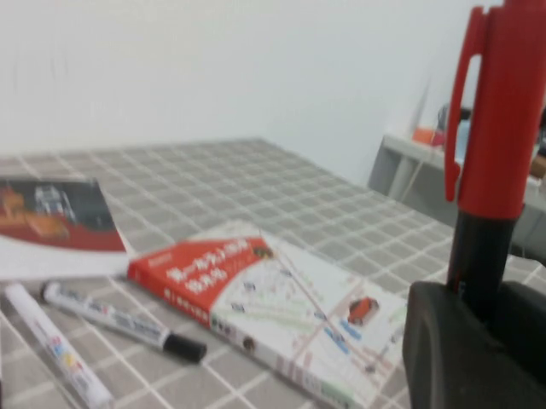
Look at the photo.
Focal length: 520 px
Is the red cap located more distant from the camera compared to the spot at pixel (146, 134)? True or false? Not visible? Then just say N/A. false
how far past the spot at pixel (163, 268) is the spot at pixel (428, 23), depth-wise 29.5 in
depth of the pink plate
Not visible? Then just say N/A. N/A
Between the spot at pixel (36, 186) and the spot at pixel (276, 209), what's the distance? 11.7 in
